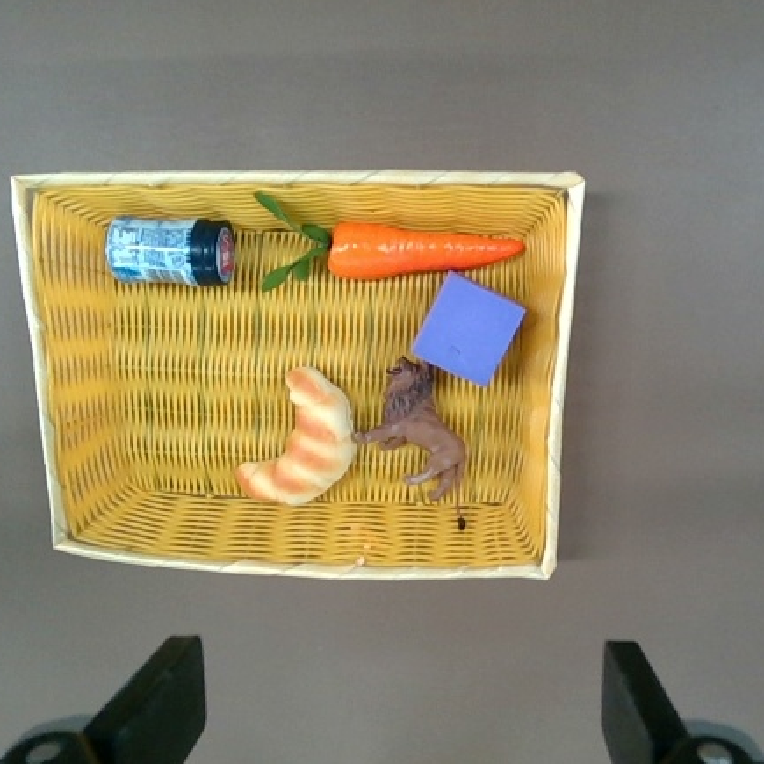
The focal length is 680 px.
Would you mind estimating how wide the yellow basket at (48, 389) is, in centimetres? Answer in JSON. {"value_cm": 38.2}
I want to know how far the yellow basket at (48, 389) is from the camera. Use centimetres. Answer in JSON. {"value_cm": 49.5}
